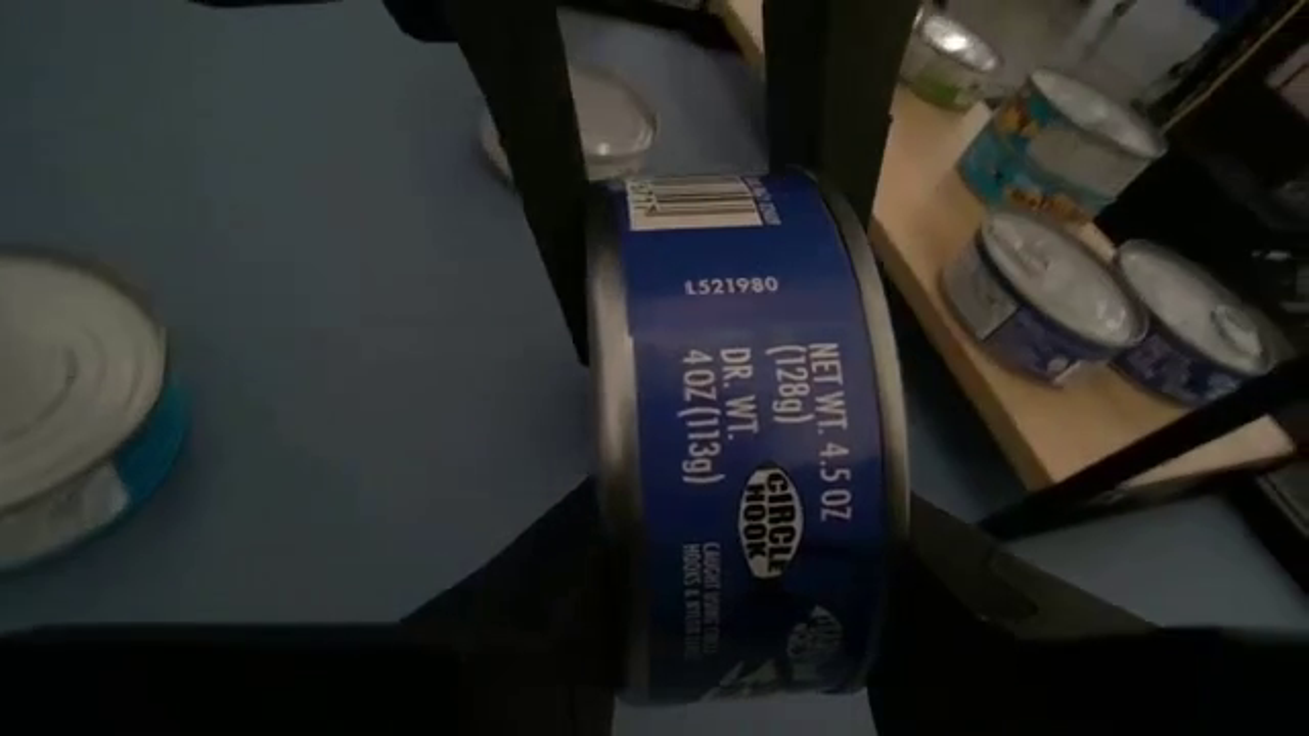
Operator: Would the tin at (743,340) be narrow enough to fit between fingers spread 6 centimeters apart?
Robot: Yes
Operator: The tin at (743,340): which way does the pull-tab lid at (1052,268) have to move to get there, right or left?
Robot: left
Operator: depth relative to the camera, the pull-tab lid vs the tin at (743,340): farther or closer?
Robot: farther
